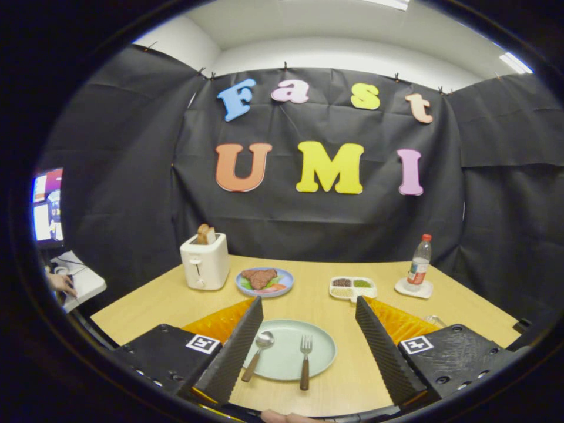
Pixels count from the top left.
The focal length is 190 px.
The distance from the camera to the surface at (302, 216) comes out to 39.5 inches.
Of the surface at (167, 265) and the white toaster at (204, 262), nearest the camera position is the white toaster at (204, 262).
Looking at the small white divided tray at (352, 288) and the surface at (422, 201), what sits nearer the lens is the small white divided tray at (352, 288).
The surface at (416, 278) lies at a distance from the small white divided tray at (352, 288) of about 8.8 inches.
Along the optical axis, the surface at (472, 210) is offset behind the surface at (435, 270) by 3.5 inches.
